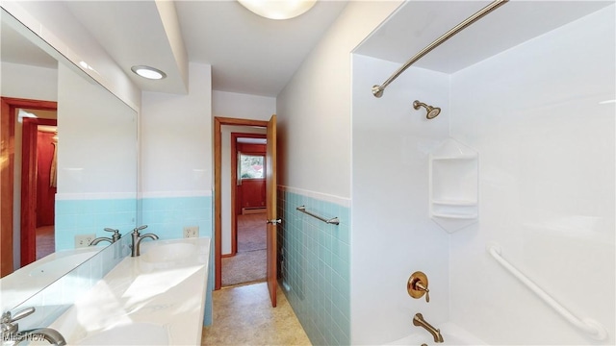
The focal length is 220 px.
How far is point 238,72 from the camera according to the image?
7.10 feet

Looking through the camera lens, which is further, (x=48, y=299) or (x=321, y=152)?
(x=321, y=152)

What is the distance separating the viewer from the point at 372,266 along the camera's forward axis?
1.29 metres

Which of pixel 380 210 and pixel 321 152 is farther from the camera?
pixel 321 152

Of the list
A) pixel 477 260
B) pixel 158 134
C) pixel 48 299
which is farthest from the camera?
pixel 158 134

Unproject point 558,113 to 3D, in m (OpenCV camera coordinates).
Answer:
(1.18, -0.28, 1.06)

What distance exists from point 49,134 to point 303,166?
146 centimetres

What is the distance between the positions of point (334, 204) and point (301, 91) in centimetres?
111

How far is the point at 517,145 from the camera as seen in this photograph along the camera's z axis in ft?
3.98

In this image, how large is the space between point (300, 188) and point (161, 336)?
1.34 m

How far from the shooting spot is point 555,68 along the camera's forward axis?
3.51ft

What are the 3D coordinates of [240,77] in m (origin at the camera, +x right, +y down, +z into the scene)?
(-0.69, -0.97, 2.27)

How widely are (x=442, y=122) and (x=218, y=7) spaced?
1564 millimetres

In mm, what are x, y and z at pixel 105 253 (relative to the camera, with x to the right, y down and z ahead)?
(-1180, 468, 1307)

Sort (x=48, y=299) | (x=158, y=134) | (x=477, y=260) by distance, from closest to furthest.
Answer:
1. (x=48, y=299)
2. (x=477, y=260)
3. (x=158, y=134)

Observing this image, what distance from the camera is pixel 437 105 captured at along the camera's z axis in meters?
1.47

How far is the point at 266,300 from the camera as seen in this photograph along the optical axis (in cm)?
244

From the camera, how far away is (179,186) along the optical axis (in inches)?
78.6

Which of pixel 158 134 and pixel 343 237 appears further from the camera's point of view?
pixel 158 134

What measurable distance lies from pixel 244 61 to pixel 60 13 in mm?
1218

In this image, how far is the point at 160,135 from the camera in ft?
6.38

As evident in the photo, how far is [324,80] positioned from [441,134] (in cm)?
86

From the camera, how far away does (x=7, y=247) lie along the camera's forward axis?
2.23 ft
